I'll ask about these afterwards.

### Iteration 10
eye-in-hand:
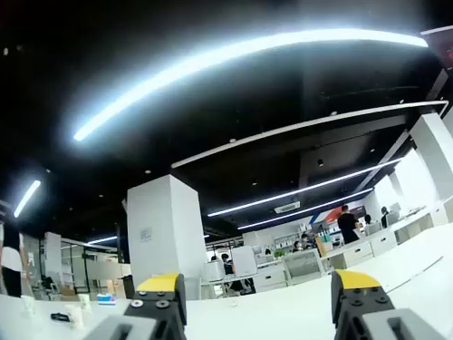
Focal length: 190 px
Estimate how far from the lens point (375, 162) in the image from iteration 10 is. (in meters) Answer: 4.27 m

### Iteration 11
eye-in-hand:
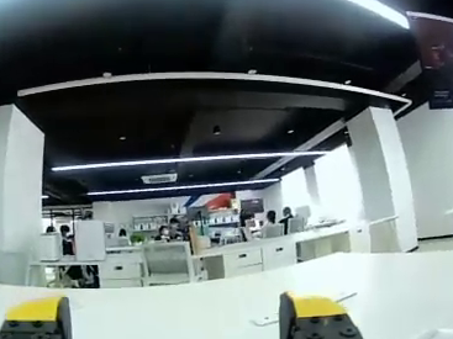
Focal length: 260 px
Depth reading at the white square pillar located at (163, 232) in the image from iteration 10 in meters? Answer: 2.78 m
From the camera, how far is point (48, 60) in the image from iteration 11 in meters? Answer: 2.09 m
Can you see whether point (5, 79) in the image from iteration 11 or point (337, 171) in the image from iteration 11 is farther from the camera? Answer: Point (337, 171) in the image from iteration 11
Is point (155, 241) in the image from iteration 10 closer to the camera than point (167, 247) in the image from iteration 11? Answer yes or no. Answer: No
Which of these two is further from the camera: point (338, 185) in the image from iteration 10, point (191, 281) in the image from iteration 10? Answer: Point (338, 185) in the image from iteration 10
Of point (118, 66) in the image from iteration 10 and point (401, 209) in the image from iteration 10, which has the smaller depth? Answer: Point (118, 66) in the image from iteration 10
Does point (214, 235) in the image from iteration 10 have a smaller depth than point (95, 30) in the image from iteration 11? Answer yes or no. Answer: No
